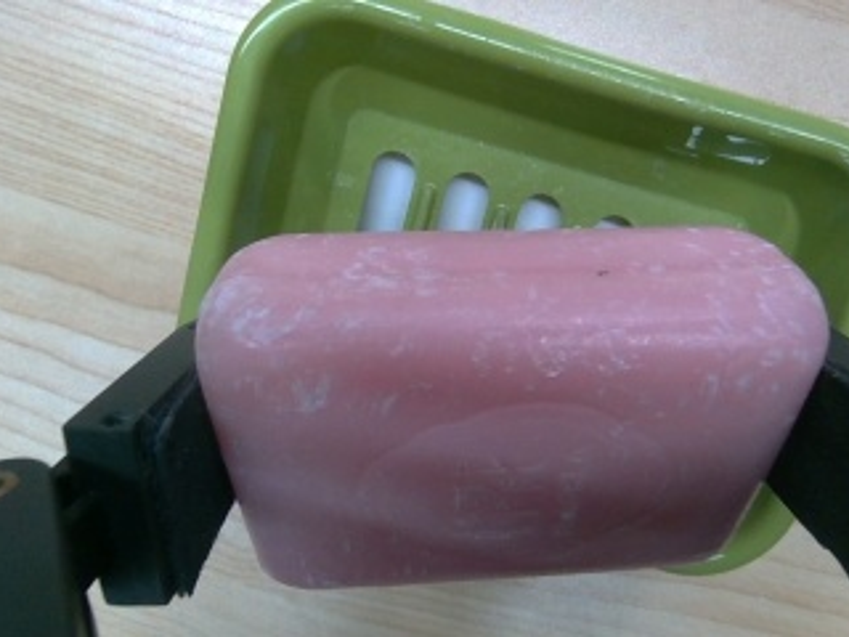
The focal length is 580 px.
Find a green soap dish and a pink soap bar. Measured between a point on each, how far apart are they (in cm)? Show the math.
Green soap dish: at (372, 78), depth ≈ 11.9 cm
Pink soap bar: at (505, 402), depth ≈ 6.3 cm
Difference across the image ≈ 6.3 cm
Depth difference = 11.9 - 6.3 = 5.6 cm
Distance = √(difference across the image² + depth difference²) = √(6.3² + 5.6²) = 8.4 cm
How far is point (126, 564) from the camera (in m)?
0.06
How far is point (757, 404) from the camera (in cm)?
6.7
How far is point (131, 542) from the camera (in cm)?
6.3
